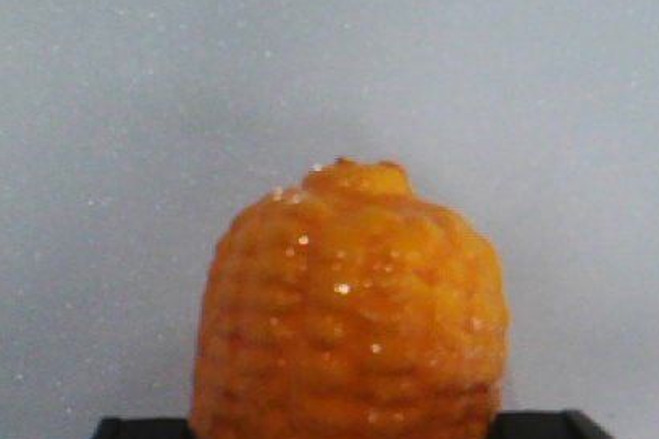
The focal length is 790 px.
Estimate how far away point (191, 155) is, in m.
0.15
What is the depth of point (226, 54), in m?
0.15
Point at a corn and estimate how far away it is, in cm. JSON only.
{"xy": [349, 428], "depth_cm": 9.9}
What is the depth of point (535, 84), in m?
0.15
